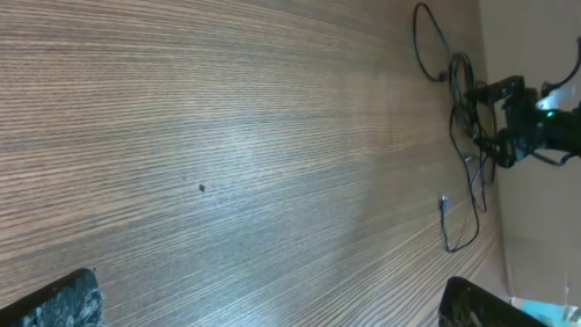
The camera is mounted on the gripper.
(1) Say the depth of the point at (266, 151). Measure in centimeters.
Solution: Approximately 32.1 centimeters
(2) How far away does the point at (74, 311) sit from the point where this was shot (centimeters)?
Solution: Approximately 8.3 centimeters
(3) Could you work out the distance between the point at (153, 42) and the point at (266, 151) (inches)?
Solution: Approximately 4.9 inches
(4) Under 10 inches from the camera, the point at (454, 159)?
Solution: Nope
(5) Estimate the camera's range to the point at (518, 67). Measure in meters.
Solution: Approximately 0.806 meters
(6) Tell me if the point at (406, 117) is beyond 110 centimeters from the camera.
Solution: Nope
